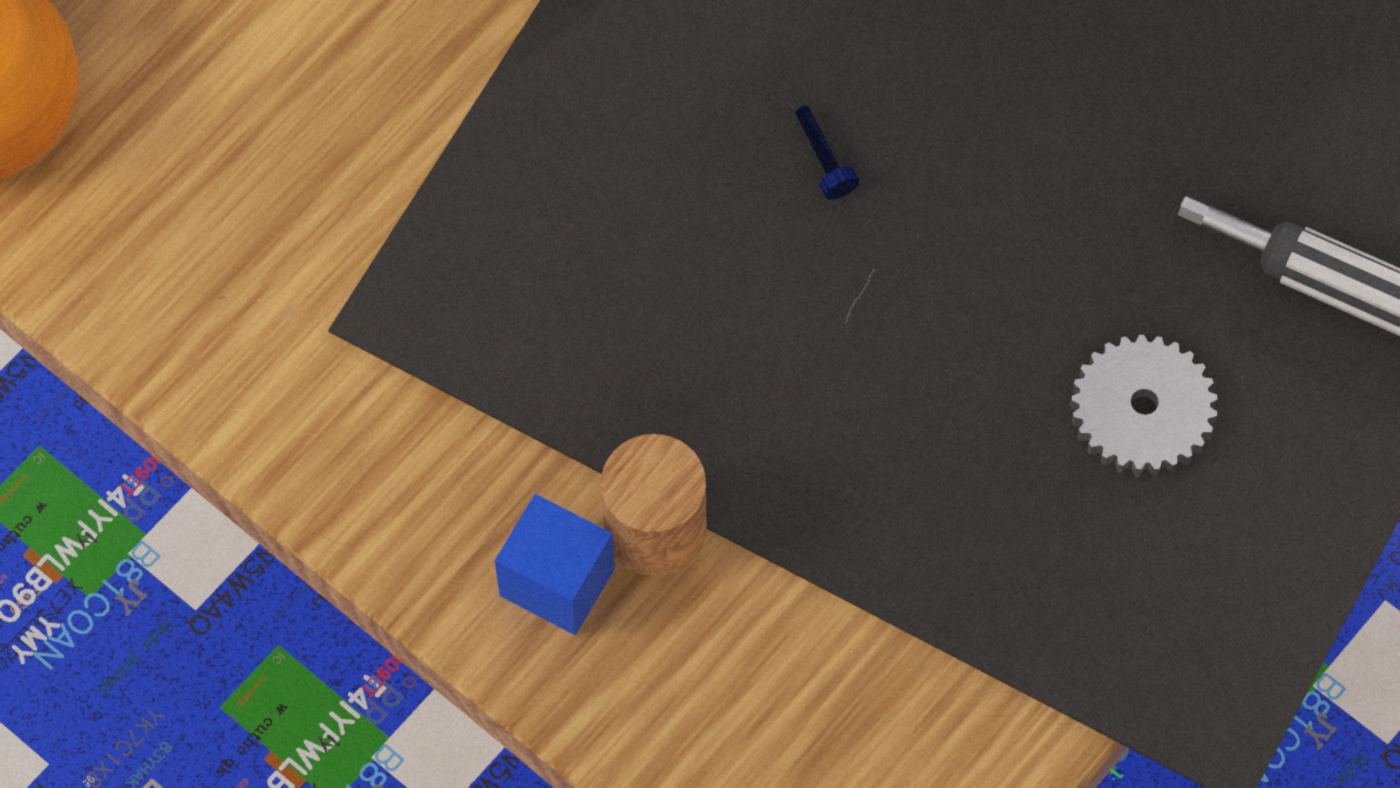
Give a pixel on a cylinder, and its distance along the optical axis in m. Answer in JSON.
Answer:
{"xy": [654, 504], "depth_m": 1.534}

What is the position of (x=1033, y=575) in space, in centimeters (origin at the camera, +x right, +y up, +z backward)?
(12.1, -6.6, -157.1)

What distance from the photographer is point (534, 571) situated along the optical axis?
5.039ft

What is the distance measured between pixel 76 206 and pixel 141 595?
612 mm

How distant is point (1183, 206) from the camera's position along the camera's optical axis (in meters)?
1.611

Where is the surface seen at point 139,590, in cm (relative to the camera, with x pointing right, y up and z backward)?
(-28.6, -10.0, -221.8)

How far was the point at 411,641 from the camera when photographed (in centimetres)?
156.5

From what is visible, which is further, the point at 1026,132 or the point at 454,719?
the point at 454,719

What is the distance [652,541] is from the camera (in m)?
1.539

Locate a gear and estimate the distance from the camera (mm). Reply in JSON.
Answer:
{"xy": [1135, 430], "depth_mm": 1584}

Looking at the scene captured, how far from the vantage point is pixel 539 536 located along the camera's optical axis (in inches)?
60.66

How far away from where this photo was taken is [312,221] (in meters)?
1.630

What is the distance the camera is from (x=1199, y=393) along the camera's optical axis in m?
1.590

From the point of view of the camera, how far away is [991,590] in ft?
5.149

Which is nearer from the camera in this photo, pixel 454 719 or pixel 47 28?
pixel 47 28

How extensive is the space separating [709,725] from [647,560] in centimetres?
6.3

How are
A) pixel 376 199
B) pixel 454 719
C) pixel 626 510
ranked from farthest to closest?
1. pixel 454 719
2. pixel 376 199
3. pixel 626 510

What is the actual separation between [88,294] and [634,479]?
23.0 cm

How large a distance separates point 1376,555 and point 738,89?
298 millimetres
